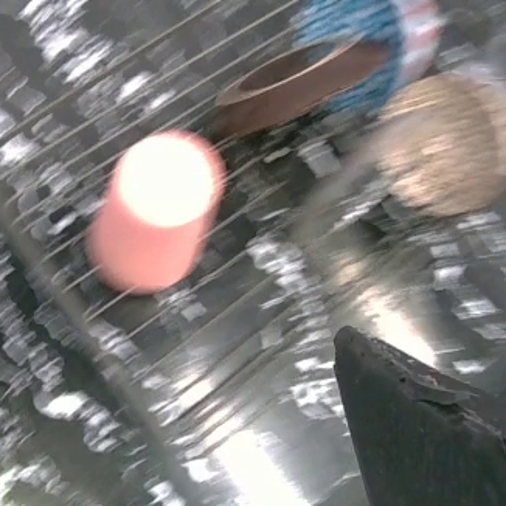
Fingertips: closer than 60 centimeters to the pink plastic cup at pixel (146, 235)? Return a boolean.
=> True
